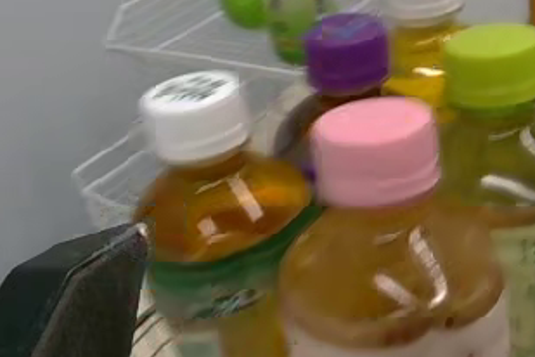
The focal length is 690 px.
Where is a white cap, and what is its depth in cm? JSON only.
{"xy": [196, 113], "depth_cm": 19.4}
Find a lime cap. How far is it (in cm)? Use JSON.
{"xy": [497, 70], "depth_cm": 19.3}
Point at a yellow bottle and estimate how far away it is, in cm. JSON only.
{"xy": [227, 208], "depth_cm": 20.4}
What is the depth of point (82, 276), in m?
0.077
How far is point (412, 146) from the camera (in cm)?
17.0
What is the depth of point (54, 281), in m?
0.074
